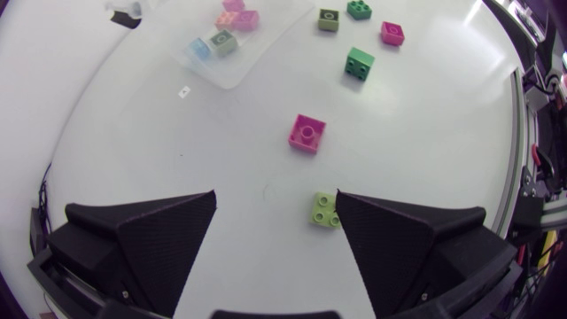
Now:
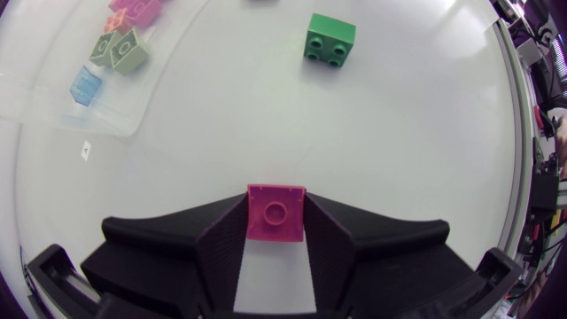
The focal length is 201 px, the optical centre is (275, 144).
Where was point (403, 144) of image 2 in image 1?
[395, 132]
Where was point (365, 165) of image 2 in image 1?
[367, 136]
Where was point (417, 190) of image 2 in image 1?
[401, 163]
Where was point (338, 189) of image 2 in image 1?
[348, 144]
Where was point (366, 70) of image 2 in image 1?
[379, 85]
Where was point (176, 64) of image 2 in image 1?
[268, 57]
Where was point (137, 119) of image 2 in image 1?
[236, 81]
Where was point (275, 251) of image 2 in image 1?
[302, 172]
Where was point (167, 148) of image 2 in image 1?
[254, 101]
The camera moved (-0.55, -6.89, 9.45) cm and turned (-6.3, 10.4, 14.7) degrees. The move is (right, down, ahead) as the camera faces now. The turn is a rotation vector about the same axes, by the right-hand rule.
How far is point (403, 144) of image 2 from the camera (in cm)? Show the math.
Same point in image 1: (395, 132)
Lens distortion: too large to triangulate
Depth ≈ 13.1 cm
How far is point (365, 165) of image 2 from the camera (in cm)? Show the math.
Same point in image 1: (367, 136)
Lens distortion: too large to triangulate
Depth ≈ 12.9 cm
